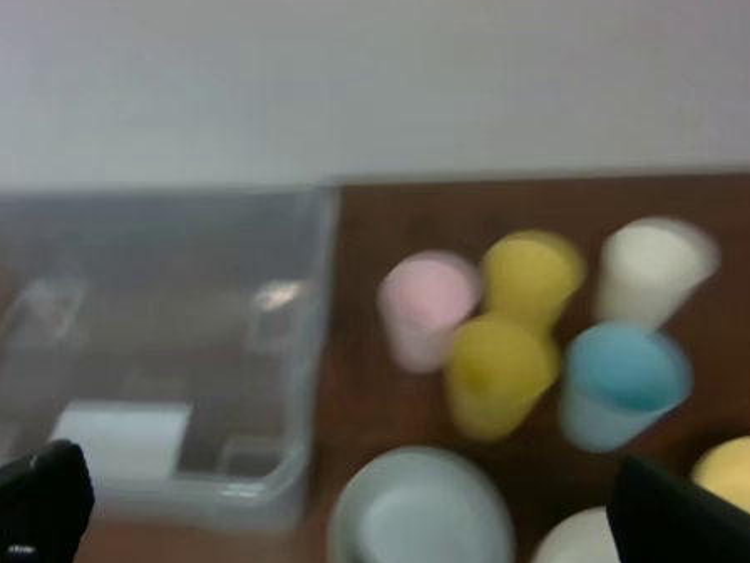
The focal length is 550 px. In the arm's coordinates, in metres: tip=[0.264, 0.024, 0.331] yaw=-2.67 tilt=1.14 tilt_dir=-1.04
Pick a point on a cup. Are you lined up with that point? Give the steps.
Cup: pixel (626, 384)
Going straight down, the gripper lands: below the picture
Offset right in the picture ≈ 0.178 m
Offset up in the picture ≈ 0.180 m
Picture right, in the arm's axes = (cos(yaw), sin(yaw)) = (cos(-2.67), sin(-2.67)) = (-0.891, -0.454)
Picture up, in the arm's axes = (-sin(yaw), cos(yaw)) = (0.454, -0.891)
Move = offset right × picture right + offset up × picture up = 0.178 × (-0.891, -0.454) + 0.180 × (0.454, -0.891) = (-0.077, -0.241) m
Target = tip + move = (0.264, 0.024) + (-0.077, -0.241) = (0.187, -0.217) m
Length of the move = √((-0.077)² + (-0.241)²) = 0.253 m
Lined up (within 0.02 m)? 0.253 ≥ 0.02, so no
